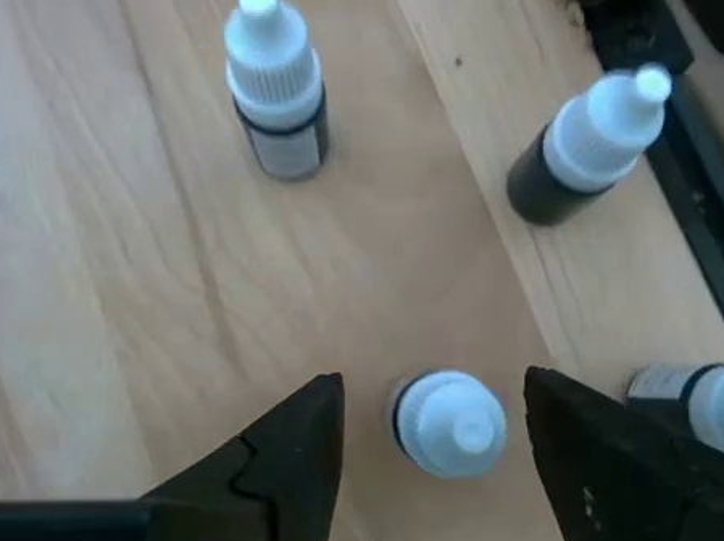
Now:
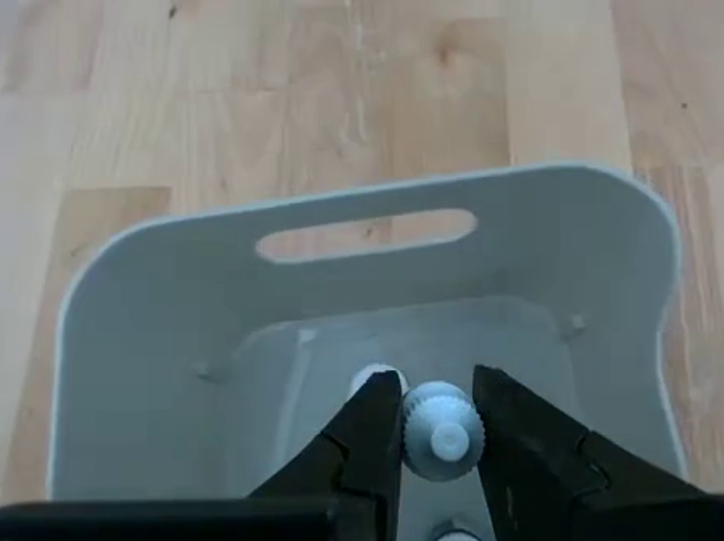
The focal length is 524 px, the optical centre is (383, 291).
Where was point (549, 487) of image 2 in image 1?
on the gripper
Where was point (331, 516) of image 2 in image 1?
on the gripper
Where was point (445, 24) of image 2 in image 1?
out of view
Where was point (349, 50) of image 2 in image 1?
out of view
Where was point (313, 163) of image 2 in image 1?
out of view
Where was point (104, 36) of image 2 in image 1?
out of view
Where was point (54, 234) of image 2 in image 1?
out of view
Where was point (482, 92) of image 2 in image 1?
out of view
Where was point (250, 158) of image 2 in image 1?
out of view
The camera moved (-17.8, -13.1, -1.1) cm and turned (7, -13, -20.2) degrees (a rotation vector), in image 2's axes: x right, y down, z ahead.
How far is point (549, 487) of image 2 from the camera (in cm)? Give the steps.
Same point in image 1: it moves with the camera, so can't triangulate
Depth by eye ≈ 6.6 cm
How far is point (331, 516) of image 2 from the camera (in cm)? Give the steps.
Same point in image 1: it moves with the camera, so can't triangulate
Depth by eye ≈ 3.5 cm
